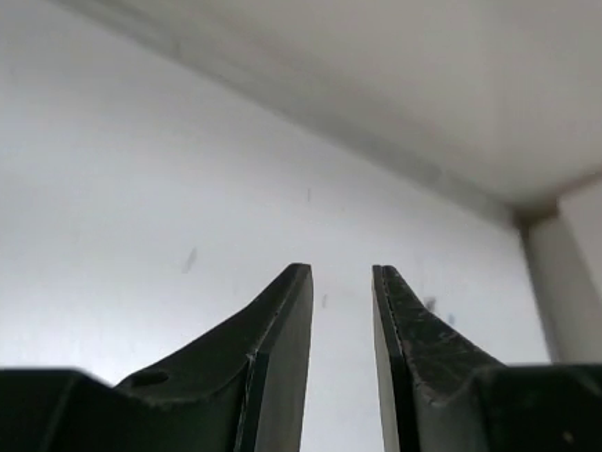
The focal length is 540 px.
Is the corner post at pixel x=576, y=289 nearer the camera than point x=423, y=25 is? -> no
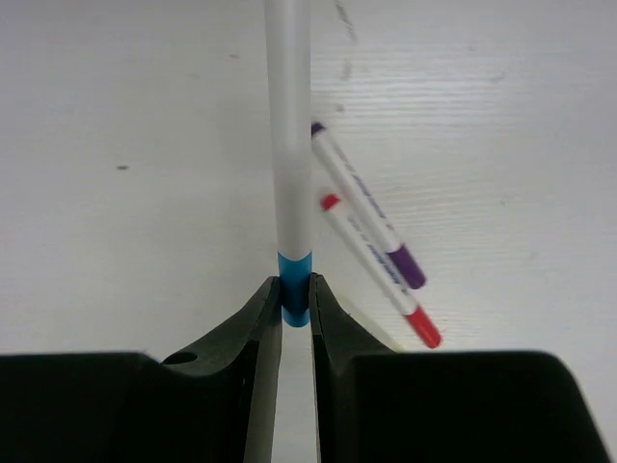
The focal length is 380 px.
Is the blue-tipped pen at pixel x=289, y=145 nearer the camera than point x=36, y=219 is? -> yes
